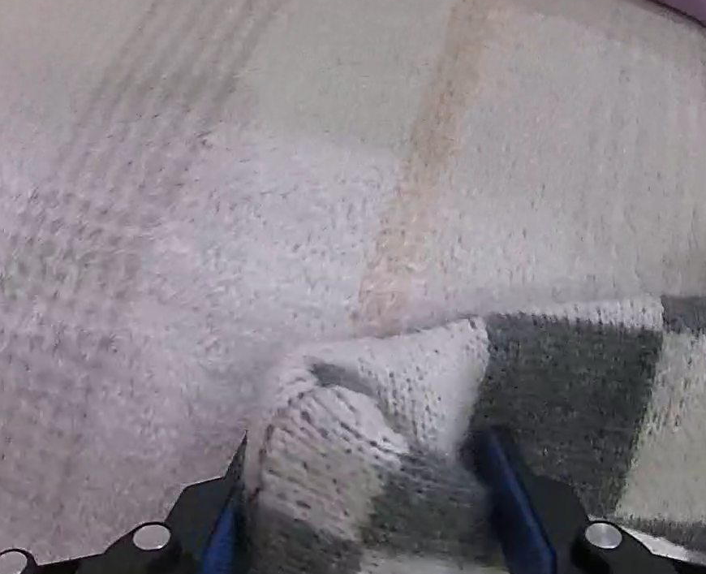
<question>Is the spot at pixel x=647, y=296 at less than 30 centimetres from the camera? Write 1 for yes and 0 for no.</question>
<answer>1</answer>
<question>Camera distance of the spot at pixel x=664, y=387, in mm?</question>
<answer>Roughly 109 millimetres.</answer>
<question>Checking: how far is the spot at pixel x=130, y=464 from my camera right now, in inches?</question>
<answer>4.5 inches.</answer>
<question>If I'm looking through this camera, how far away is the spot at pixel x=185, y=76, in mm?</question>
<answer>About 141 millimetres.</answer>
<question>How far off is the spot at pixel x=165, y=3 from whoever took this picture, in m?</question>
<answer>Estimated at 0.149 metres.</answer>
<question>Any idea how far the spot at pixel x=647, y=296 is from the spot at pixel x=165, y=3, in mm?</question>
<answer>They're about 187 millimetres apart.</answer>
